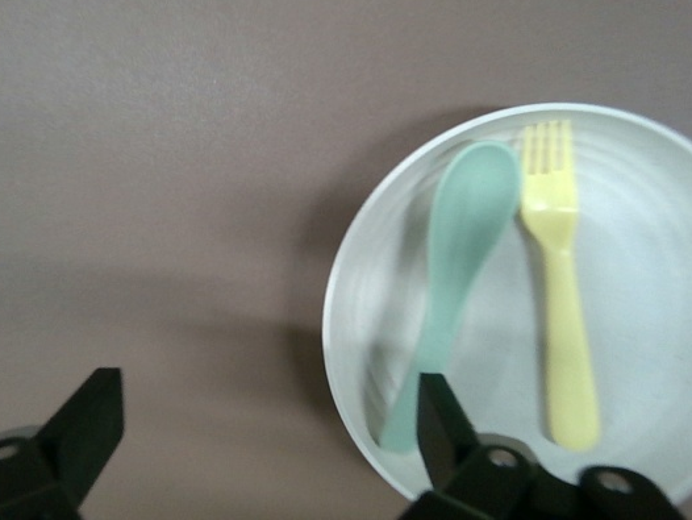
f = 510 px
Where's the spoon relative to the claw, left or right? Format: JSON
Answer:
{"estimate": "right"}
Compute the up-down displacement of the fork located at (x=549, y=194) from the gripper's pointing axis in the end effector's frame. (Unit: inches) Format: JSON Positive means up.
Answer:
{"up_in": 2.5}
My camera shows the spoon; should I move up or down in this frame to point straight at it? Format: JSON
Answer:
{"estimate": "up"}
What is the plate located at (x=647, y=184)'s position relative to the fingertips, in the tool frame? (Unit: inches) Format: JSON Positive means right and up and forward.
Answer:
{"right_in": 6.8, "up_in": 2.6, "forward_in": 3.2}
Where does the fork sit laterally compared with the fingertips? (Unit: inches) Format: JSON Positive means right.
Answer:
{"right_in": 4.9}
Tell me the distance from the camera to the spoon. (Unit: inches) Format: JSON
Answer:
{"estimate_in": 9.0}
Compute the distance along the gripper's forward axis from the finger tips to the fork. (Unit: inches) Format: JSON
Answer:
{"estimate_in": 3.0}
